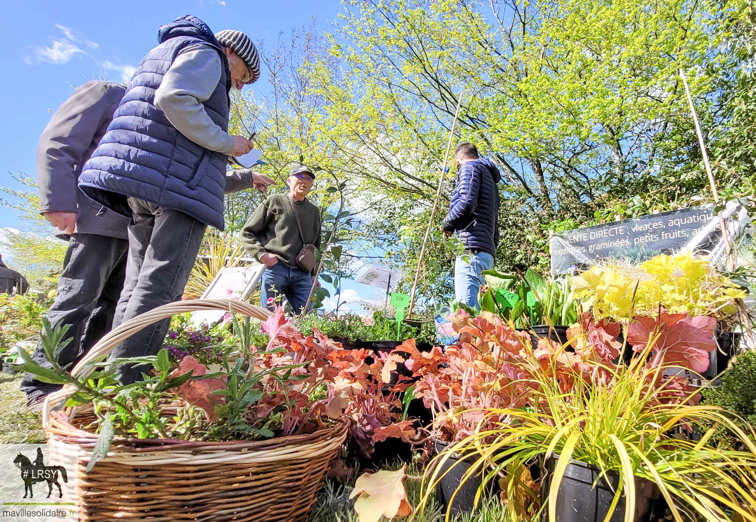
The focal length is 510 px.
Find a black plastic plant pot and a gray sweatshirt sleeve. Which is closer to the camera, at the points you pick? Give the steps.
Black plastic plant pot: at (457, 483), depth: about 94.7 cm
Gray sweatshirt sleeve: at (70, 145), depth: about 168.3 cm
Compare the depths: 94.7 < 168.3
Closer to the camera: black plastic plant pot
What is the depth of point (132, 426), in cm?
88.8
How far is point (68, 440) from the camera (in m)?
0.81
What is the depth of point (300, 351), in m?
1.06
